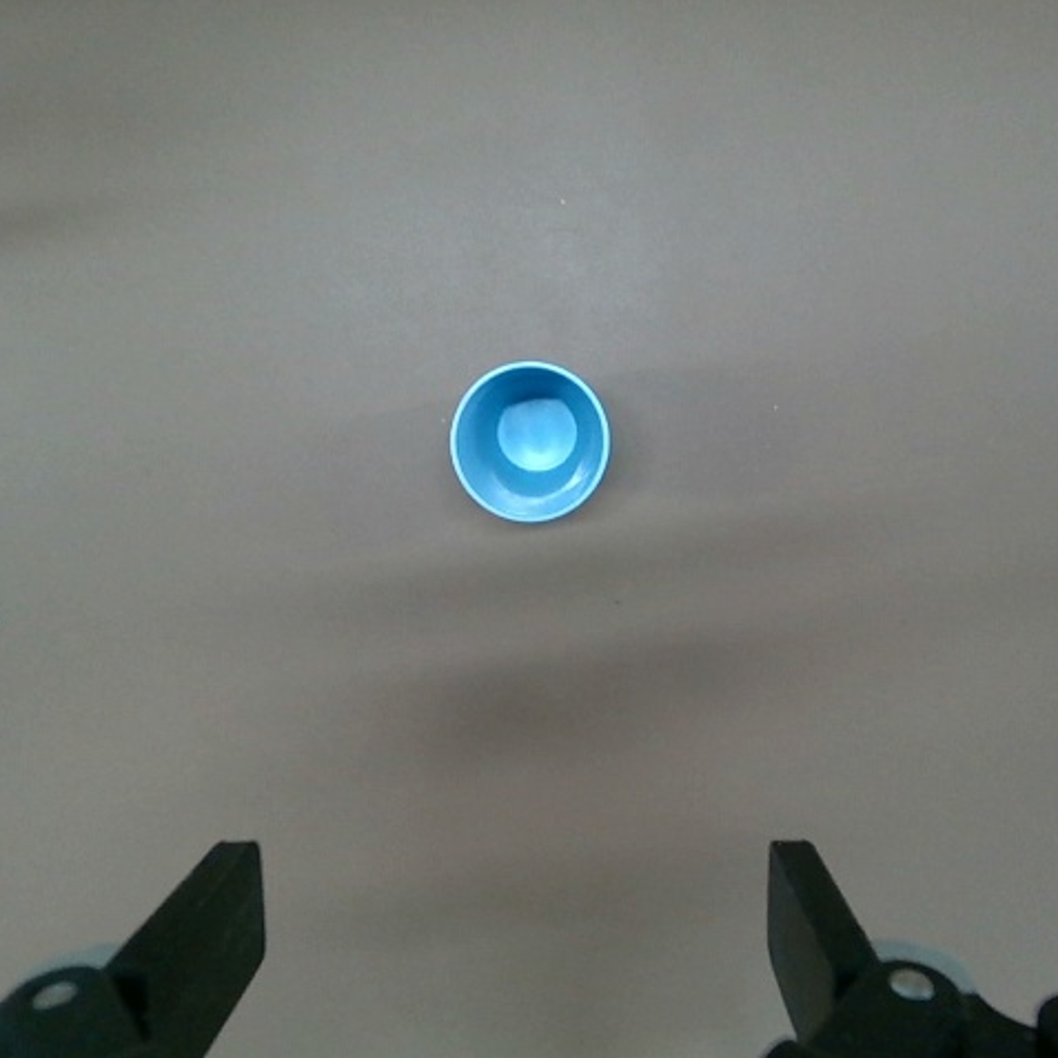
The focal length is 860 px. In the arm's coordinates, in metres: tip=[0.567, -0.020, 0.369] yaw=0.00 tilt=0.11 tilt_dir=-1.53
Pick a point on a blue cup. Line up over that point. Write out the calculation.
Blue cup: pixel (529, 426)
Going straight down, the gripper lands at: (553, 517)
Gap right in the image ≈ -0.013 m
Gap up in the image ≈ 0.057 m
Image right, in the arm's axes = (cos(yaw), sin(yaw)) = (cos(0.00), sin(0.00)) = (1.000, 0.000)
Image up, in the arm's axes = (-sin(yaw), cos(yaw)) = (0.000, 1.000)
Move = gap right × image right + gap up × image up = -0.013 × (1.000, 0.000) + 0.057 × (0.000, 1.000) = (-0.013, 0.057) m
Target = tip + move = (0.567, -0.020) + (-0.013, 0.057) = (0.554, 0.037) m
Distance to move = √((-0.013)² + 0.057²) = 0.058 m
Lined up before the move (within 0.02 m)? 0.058 ≥ 0.02, so no
